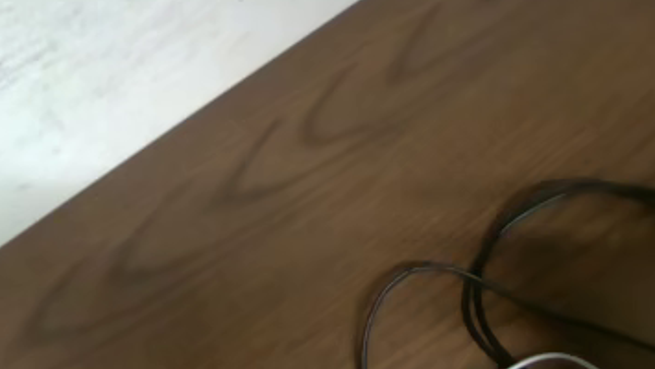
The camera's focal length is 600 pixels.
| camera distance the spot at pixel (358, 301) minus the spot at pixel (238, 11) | -9 cm |
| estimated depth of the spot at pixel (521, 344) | 42 cm |
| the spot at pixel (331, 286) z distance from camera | 46 cm |
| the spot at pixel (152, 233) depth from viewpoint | 51 cm |
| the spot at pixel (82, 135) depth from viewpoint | 51 cm |
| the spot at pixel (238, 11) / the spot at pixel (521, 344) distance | 36 cm |
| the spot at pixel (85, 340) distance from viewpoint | 46 cm |
